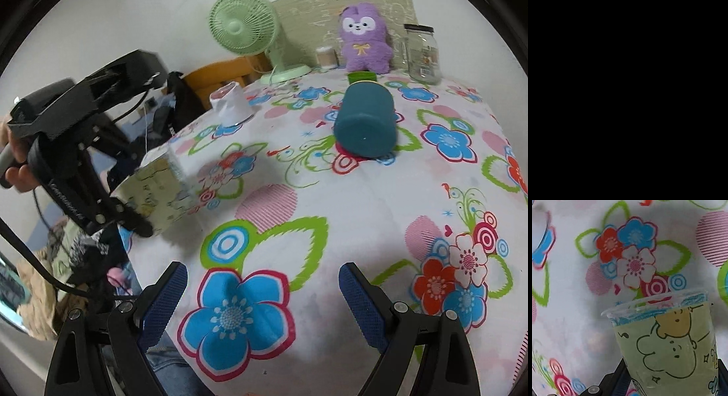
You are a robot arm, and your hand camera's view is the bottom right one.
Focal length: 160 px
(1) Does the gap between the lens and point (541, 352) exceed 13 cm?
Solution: yes
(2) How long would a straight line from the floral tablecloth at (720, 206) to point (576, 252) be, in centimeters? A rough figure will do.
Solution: 17 cm
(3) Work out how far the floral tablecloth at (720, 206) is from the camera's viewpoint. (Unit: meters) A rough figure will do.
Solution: 0.12 m
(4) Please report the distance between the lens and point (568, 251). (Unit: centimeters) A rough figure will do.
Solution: 18 cm
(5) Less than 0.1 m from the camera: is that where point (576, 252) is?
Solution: no
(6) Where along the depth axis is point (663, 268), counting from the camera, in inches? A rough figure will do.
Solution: 6 in
